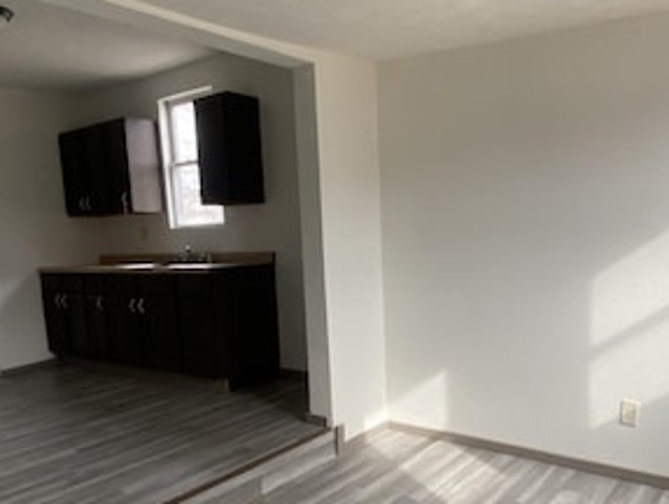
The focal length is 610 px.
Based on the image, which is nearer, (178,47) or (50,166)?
(178,47)

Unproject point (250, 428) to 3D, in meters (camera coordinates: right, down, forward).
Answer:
(-0.50, 1.08, 3.64)

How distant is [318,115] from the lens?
351 cm

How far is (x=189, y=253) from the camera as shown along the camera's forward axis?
17.5ft

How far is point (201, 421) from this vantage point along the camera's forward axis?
3859mm

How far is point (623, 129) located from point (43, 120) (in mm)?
4946

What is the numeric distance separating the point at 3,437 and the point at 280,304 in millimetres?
2060

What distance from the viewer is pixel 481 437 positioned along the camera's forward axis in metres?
3.54

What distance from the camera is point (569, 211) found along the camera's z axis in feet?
10.3

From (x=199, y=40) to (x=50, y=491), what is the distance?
2.28 meters

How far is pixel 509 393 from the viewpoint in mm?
3409

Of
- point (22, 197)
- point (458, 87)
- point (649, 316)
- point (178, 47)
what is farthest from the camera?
point (22, 197)

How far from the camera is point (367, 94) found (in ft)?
12.6

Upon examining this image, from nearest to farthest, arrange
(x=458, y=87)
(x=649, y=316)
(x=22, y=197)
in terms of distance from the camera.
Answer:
(x=649, y=316) → (x=458, y=87) → (x=22, y=197)

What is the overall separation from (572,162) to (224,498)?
2.41 m

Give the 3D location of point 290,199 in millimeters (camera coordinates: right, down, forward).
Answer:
(-315, -362, 4671)

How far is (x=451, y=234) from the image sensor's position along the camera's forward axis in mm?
3593

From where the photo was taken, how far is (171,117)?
5457 millimetres

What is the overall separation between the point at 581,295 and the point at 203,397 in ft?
8.85

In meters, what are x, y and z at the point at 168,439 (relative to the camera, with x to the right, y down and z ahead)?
(-0.96, 1.12, 3.55)

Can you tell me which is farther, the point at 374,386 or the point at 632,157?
the point at 374,386

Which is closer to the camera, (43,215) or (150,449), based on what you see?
(150,449)

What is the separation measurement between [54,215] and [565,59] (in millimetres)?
4689
